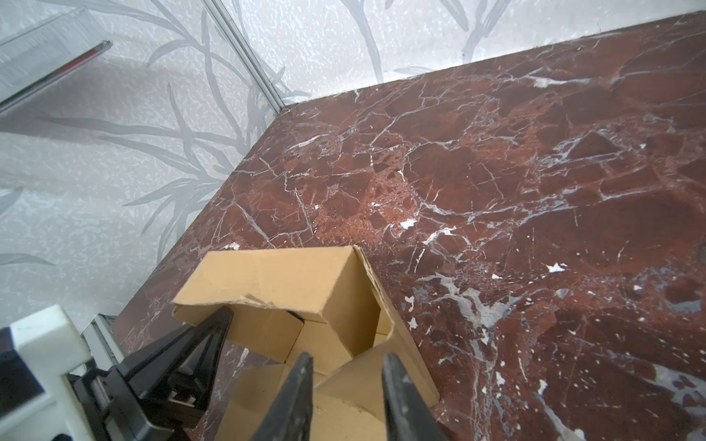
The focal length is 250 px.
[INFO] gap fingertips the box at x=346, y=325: 0.07 m
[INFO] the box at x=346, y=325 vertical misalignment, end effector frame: down: 0.04 m
